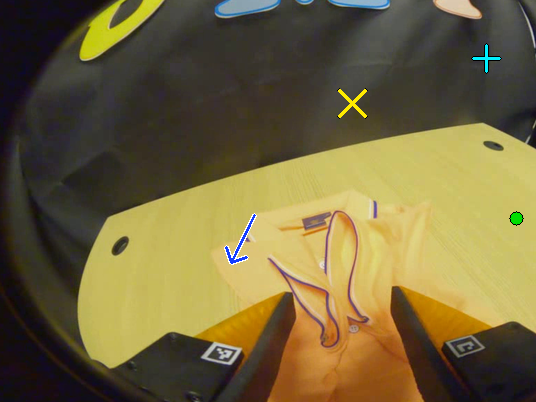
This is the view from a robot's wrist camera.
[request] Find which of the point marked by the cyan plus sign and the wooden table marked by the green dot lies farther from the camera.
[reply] The point marked by the cyan plus sign.
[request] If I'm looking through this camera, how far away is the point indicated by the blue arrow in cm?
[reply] 29.4 cm.
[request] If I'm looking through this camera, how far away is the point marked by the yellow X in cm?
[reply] 41.2 cm.
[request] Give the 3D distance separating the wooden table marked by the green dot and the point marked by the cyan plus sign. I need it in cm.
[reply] 55.2 cm.
